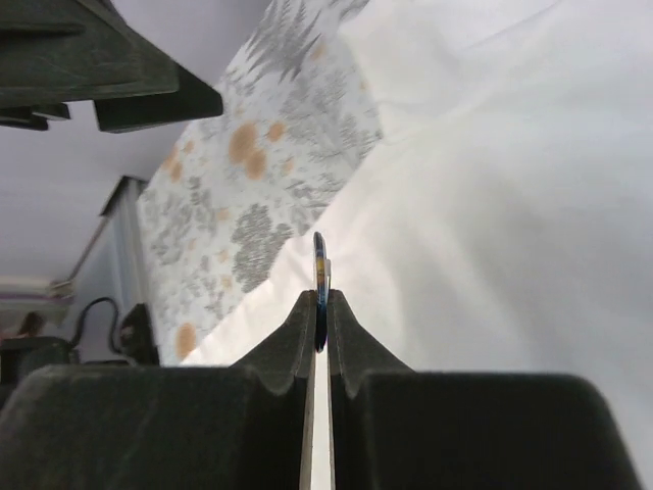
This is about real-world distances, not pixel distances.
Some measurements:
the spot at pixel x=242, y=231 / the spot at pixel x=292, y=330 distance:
304 millimetres
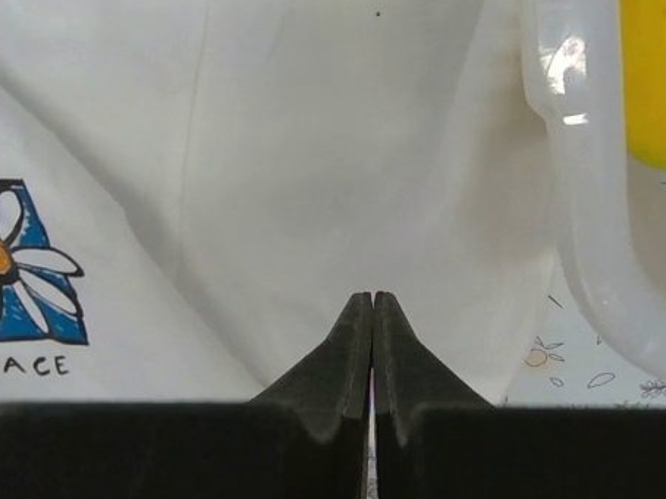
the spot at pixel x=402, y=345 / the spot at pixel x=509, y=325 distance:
131 millimetres
